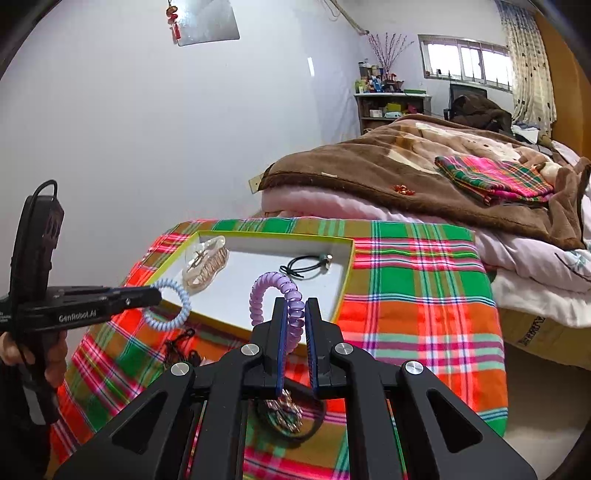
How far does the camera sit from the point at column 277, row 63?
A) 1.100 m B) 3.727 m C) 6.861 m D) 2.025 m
A
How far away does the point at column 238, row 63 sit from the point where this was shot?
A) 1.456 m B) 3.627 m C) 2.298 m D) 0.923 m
D
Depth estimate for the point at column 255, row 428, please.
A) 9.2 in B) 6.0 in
B
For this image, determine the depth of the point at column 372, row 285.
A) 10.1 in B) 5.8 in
A
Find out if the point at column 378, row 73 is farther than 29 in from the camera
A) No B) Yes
B
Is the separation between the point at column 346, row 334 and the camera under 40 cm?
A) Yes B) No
A
